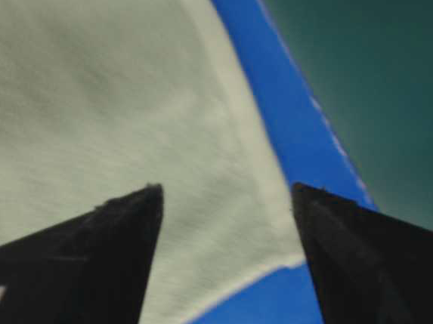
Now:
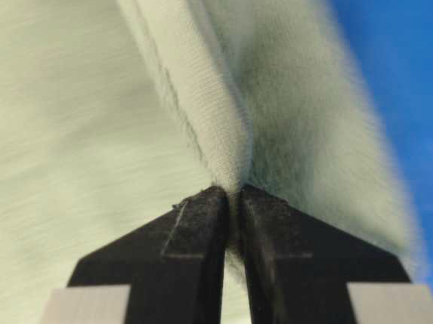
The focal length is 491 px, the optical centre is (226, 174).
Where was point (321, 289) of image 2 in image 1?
on the gripper
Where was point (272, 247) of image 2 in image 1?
on the gripper
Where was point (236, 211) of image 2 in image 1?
on the gripper
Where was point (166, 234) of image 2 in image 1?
on the gripper
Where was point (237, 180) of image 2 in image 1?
moved
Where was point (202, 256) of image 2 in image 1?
on the gripper
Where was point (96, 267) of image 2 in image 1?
on the gripper
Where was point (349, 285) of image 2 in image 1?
on the gripper
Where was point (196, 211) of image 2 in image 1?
on the gripper
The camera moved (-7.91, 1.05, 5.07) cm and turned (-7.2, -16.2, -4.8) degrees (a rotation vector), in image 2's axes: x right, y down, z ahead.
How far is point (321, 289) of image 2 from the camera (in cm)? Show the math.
In image 1: it moves with the camera, so can't triangulate
Depth by eye ~ 7.9 cm
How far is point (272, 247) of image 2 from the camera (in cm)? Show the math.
In image 1: it moves with the camera, so can't triangulate
Depth by eye ~ 9.5 cm
